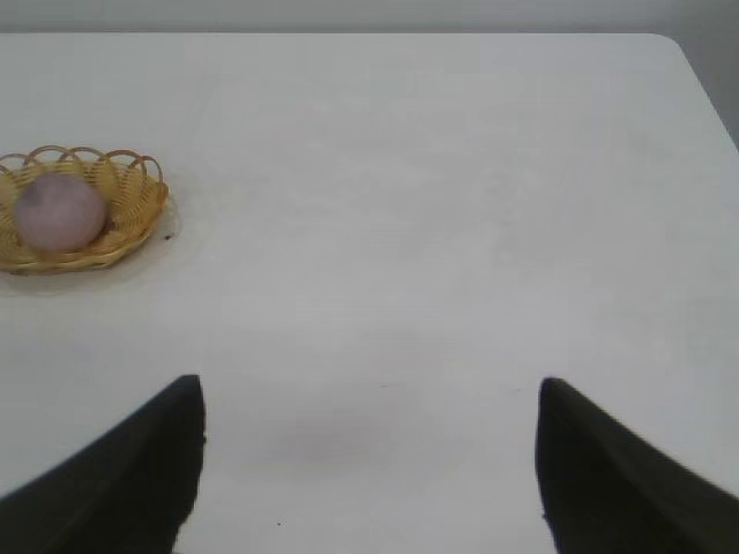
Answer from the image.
**Question:** Find the basket and give the pixel. Write "n/a" for anything that's not in the picture.
**Answer:** (137,208)

**Question:** i need the depth for pixel (689,317)
(Unit: centimeters)
**Answer:** Pixel (689,317) sits about 40.4 cm away.

**Question:** Measure how far pixel (65,343) and pixel (655,424) are from each other. (Unit: centimeters)
**Answer:** That's roughly 38.0 cm.

